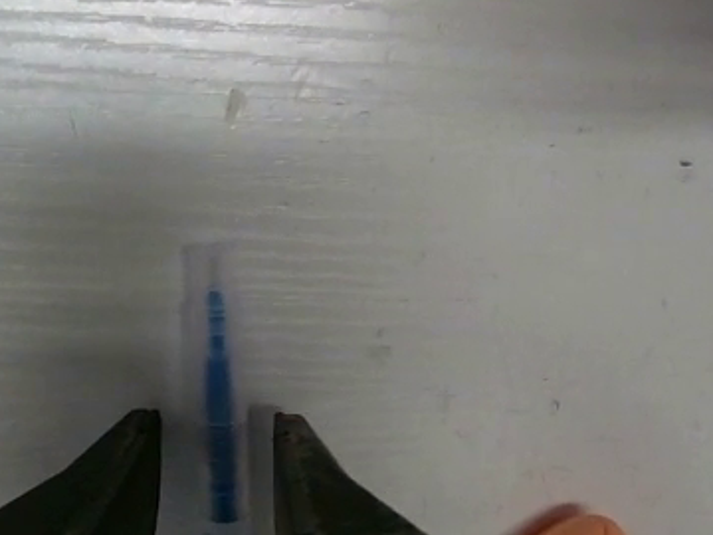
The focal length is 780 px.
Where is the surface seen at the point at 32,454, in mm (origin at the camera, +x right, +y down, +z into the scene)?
(-62, 36, 139)

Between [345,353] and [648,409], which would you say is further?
[648,409]

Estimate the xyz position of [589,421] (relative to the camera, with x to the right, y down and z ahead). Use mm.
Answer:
(49, 33, 171)

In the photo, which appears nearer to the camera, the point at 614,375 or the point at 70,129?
the point at 70,129

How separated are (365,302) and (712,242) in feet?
0.239

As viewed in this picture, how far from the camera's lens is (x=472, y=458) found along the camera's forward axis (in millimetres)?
165

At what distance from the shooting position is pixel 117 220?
0.446 feet

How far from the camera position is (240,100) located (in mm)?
138

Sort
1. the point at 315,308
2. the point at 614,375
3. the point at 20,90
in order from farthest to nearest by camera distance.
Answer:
the point at 614,375
the point at 315,308
the point at 20,90

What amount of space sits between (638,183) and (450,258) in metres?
0.040

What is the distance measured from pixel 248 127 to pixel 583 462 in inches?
3.97

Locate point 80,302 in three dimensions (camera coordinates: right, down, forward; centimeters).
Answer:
(-5.0, 0.6, 13.7)

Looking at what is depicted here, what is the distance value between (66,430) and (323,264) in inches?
2.30

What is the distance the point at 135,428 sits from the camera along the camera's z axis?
12.6cm

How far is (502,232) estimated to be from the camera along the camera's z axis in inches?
6.17

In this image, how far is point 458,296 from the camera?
15.7 centimetres

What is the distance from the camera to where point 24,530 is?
8.0cm

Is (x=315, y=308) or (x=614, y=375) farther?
(x=614, y=375)

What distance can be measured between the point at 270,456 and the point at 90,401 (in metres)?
0.037

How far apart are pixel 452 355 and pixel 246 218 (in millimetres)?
50

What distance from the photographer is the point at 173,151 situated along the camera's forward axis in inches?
5.38

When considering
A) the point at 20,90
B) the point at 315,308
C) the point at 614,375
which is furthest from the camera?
the point at 614,375

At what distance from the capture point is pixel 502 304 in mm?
160
